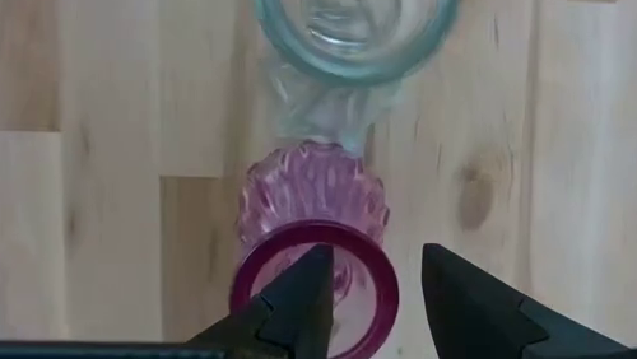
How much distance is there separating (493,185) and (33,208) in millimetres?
221

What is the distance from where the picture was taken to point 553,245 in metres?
0.205

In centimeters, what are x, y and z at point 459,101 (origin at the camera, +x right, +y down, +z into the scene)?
(6.9, -3.8, 19.9)

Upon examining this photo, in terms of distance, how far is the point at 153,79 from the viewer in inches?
7.73

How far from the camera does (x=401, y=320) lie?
0.206m

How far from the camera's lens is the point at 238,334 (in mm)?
61

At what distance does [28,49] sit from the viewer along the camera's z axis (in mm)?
194

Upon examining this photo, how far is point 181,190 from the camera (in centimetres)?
20.0

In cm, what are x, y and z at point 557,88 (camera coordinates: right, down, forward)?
(12.0, -4.6, 19.9)

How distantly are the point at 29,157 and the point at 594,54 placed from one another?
0.276 metres

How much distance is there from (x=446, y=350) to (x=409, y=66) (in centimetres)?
14.5

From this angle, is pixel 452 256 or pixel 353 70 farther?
pixel 353 70

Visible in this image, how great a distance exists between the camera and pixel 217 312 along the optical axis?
0.671 ft

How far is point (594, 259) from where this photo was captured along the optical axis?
205mm

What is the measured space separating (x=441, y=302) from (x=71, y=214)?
18.2 centimetres

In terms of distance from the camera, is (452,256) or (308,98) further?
(308,98)
